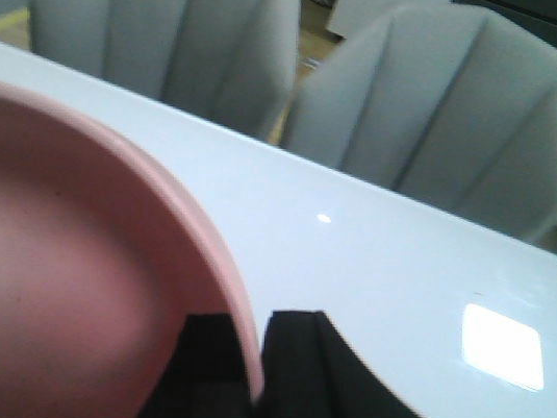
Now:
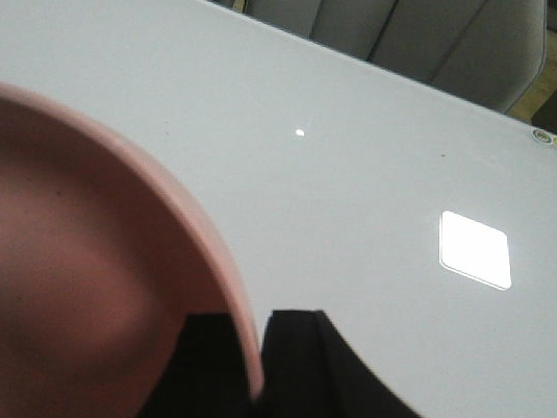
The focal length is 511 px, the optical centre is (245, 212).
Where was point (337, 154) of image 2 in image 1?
[377, 295]
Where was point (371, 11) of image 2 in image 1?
[401, 137]
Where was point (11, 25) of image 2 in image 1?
hidden
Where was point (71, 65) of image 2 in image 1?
hidden
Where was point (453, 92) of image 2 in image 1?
[487, 216]
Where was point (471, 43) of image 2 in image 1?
[502, 171]
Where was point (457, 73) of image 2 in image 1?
[490, 198]
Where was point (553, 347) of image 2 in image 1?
out of view
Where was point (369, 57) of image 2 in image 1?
[400, 178]
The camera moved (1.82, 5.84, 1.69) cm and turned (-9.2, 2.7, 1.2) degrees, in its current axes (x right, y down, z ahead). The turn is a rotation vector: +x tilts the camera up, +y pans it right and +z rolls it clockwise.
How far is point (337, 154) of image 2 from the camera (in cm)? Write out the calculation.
Match in image 1: (377, 295)
Lens distortion: small
With the camera's turn undone = (377, 295) rotated by (9.2, -2.7, -1.2) degrees = (351, 209)
Disparity in y = 209 − 154 = 55 px
Pixels from centre = 209 − 212 = -3 px
Depth = (focal length × move down − pixels from centre × move ahead) ÷ disparity = (511 × 5.84 − (-3) × 1.69) ÷ 55 = (2984.24 − (-5.07)) ÷ 55 = 2989.31 ÷ 55 = 54.4 cm
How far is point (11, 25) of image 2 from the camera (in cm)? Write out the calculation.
Match in image 1: hidden, so can't triangulate
Depth by eye ≈ 54.3 cm
